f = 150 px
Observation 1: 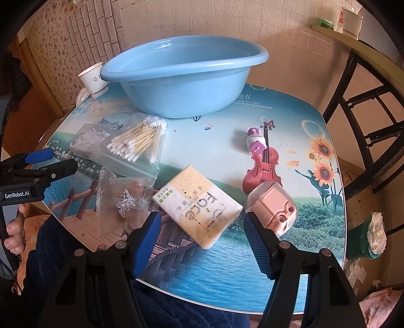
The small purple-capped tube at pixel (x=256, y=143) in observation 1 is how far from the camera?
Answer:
6.2 inches.
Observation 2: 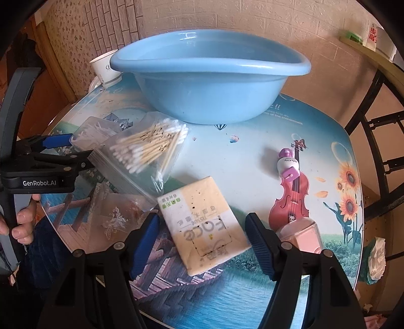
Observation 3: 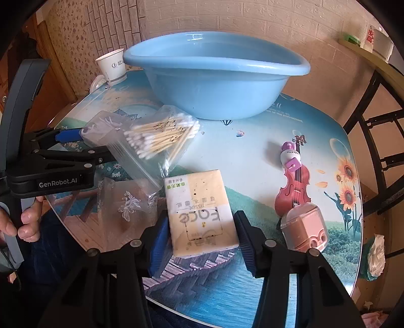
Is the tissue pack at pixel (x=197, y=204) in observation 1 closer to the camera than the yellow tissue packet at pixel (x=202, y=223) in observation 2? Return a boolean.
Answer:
False
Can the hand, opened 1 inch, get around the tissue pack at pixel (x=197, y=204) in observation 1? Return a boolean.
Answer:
False
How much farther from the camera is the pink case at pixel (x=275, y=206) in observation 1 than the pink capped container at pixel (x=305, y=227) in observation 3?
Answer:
0.8 inches.
